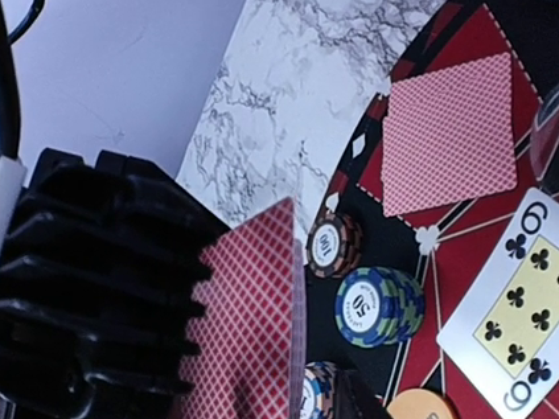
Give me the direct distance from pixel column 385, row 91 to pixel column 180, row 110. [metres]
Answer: Estimated: 0.406 metres.
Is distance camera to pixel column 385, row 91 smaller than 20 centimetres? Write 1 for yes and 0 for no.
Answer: 0
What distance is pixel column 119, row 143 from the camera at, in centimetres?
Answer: Maybe 62.2 centimetres.
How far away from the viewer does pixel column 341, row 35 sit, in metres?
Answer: Roughly 0.337 metres from the viewpoint.
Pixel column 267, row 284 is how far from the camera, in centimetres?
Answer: 10.0 centimetres.
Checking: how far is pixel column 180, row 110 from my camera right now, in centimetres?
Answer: I'd say 62.5 centimetres.
